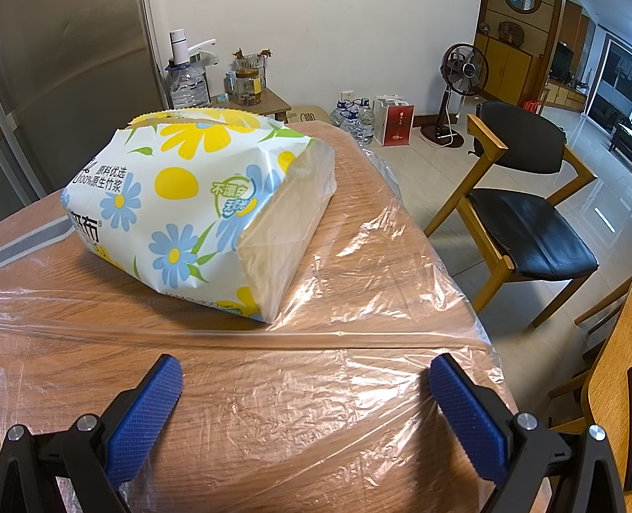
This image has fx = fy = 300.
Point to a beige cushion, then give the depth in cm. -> can't see any beige cushion
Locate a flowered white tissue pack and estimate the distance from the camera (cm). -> (187, 208), 10.3 centimetres
